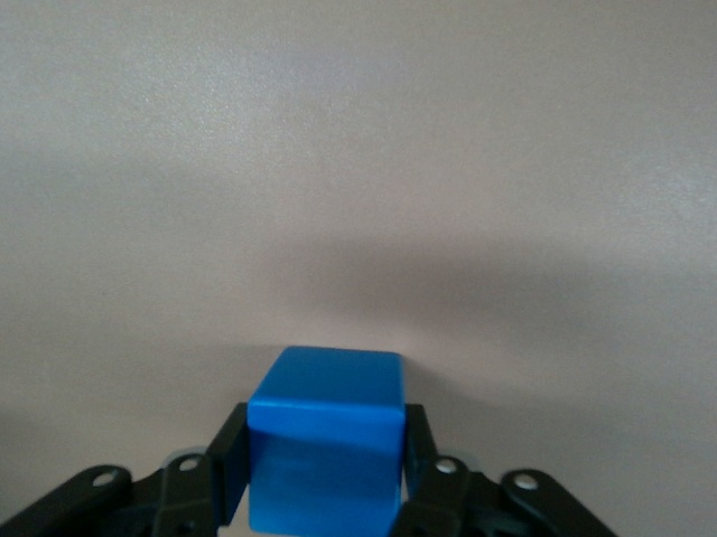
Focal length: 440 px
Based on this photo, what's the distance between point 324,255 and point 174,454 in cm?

Roughly 11.2 centimetres

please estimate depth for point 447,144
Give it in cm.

Roughly 16.3 centimetres

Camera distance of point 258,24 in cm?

Roughly 16.1 centimetres

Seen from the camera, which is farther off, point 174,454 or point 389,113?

Point 174,454

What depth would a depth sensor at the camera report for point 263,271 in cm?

Roughly 17.6 centimetres

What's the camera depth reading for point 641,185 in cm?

Roughly 16.1 centimetres

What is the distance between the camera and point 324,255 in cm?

Roughly 17.3 centimetres

